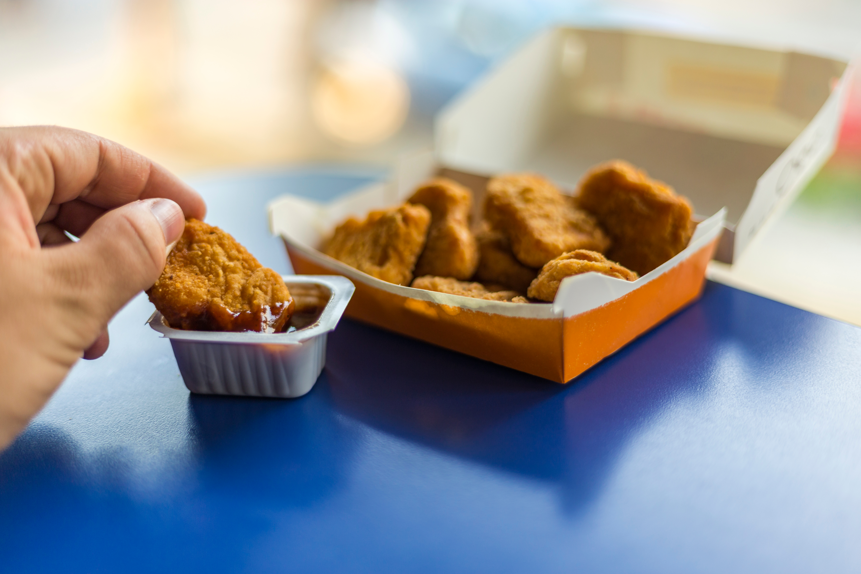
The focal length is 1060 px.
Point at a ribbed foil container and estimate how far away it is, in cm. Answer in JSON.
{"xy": [263, 349], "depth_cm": 31.8}
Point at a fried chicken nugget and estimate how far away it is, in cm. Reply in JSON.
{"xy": [219, 285], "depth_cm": 32.8}
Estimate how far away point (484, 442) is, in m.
0.314
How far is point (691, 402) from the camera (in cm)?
33.4
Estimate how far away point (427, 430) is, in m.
0.320
